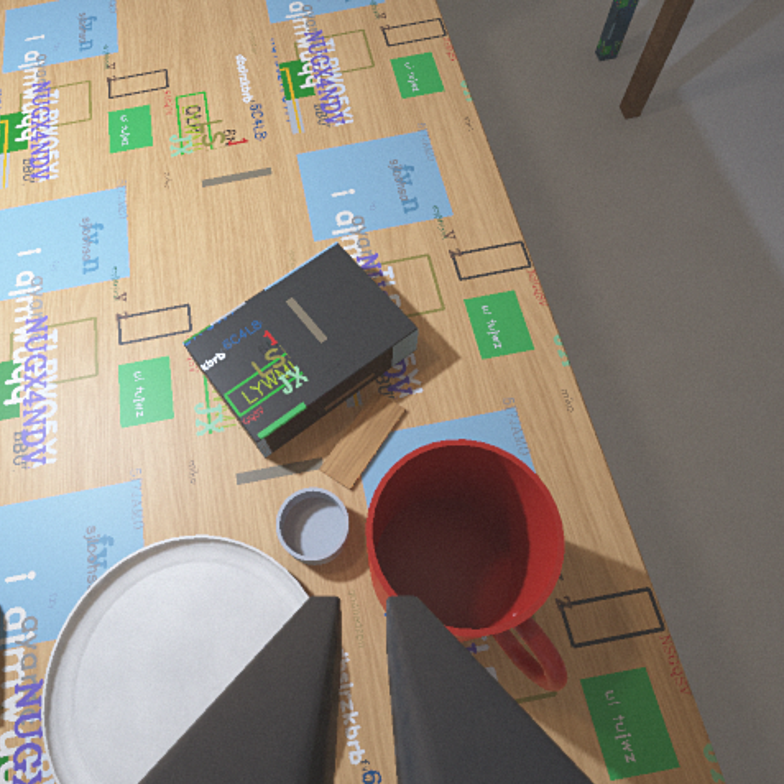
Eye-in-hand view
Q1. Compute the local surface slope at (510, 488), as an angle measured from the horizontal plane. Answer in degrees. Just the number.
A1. 90

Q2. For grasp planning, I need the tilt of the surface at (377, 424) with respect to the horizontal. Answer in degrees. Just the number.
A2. 0

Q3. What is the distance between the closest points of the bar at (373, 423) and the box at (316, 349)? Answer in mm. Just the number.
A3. 8

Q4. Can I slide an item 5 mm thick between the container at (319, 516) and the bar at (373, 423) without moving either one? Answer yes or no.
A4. yes

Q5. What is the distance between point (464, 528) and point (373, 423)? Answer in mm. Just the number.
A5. 91

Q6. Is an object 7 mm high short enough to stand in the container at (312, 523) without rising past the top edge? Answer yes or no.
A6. yes

